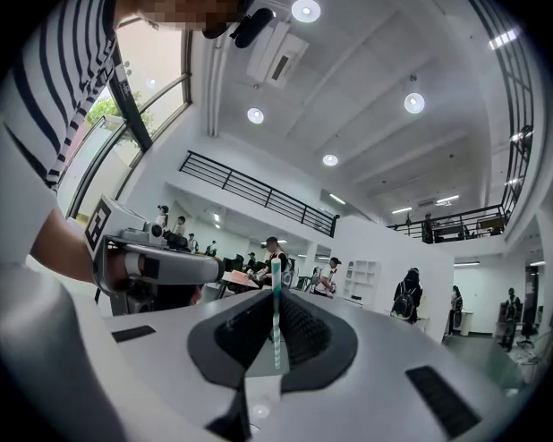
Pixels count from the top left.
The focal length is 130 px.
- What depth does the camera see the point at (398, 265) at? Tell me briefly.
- About 2.56 m from the camera.
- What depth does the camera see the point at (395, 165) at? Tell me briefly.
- About 4.17 m from the camera.
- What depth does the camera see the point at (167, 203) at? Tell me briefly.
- About 3.70 m from the camera.
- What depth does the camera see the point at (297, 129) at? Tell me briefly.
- About 4.54 m from the camera.
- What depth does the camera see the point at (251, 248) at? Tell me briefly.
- About 7.97 m from the camera.
